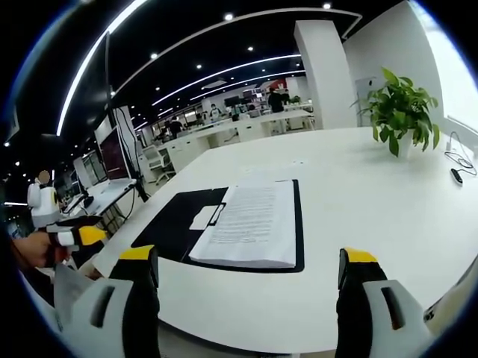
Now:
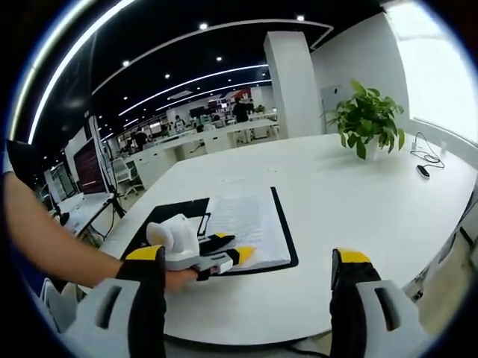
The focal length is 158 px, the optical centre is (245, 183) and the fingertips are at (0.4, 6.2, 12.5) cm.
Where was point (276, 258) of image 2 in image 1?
[281, 259]
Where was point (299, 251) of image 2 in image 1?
[308, 253]
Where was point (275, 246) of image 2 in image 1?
[283, 244]
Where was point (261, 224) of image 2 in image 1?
[273, 217]
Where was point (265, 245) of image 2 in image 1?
[273, 242]
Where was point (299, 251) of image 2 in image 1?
[309, 253]
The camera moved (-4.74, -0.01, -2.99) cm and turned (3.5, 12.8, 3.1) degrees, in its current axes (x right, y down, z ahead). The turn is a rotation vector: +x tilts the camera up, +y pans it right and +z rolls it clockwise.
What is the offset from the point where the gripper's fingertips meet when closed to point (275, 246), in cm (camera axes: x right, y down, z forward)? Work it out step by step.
Same point in image 1: (283, 244)
Lens distortion: small
With the camera's turn undone = (283, 244) rotated by (-3.5, -12.8, -3.1) degrees = (251, 252)
Shift in x = 251 − 275 = -24 px
Pixels from centre = 251 − 245 = 6 px
Depth = (focal length × move right − pixels from centre × move ahead) / shift = (158 × (-4.74) − 6 × (-2.99)) / (-24) = (-748.92 − (-17.94)) / (-24) = -730.98 / (-24) = 30.5 cm
Right of the camera ≈ 6.4 cm
Down from the camera ≈ 13.1 cm
From the fingertips = (right, down, depth) − fingertips = (6.4, 13.1, 30.5) − (0.4, 6.2, 12.5) = (6.0, 6.9, 18.0) cm
Between the fingers? no
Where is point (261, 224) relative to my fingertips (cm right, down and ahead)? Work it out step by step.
Same point in image 1: (273, 217)
Lens distortion: small
With the camera's turn undone = (273, 217) rotated by (-3.5, -12.8, -3.1) degrees = (240, 226)
Shift in x = 240 − 261 = -21 px
Pixels from centre = 240 − 245 = -5 px
Depth = (focal length × move right − pixels from centre × move ahead) / shift = (158 × (-4.74) − (-5) × (-2.99)) / (-21) = (-748.92 − 14.95) / (-21) = -763.87 / (-21) = 36.4 cm
Right of the camera ≈ 3.7 cm
Down from the camera ≈ 9.7 cm
From the fingertips = (right, down, depth) − fingertips = (3.7, 9.7, 36.4) − (0.4, 6.2, 12.5) = (3.3, 3.5, 23.9) cm
Between the fingers? no
